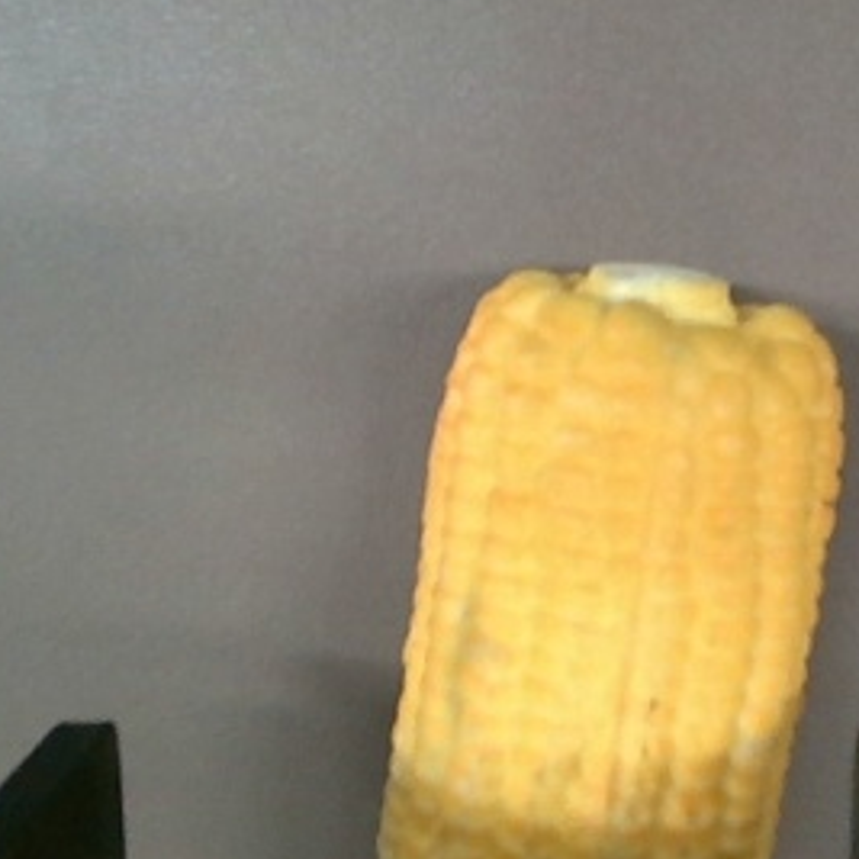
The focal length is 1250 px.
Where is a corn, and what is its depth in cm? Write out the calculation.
Location: (641, 429)
Edges: (407, 655), (799, 709)
Apparent span = √((799 - 407)² + (709 - 655)²) = 396 px
True span ≈ 4.8 cm
Distance from the camera = focal length × true span / apparent span = 1250 × 4.8 / 396 = 15.2 cm
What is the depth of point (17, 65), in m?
0.19
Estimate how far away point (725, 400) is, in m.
0.14
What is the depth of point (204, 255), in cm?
18.6
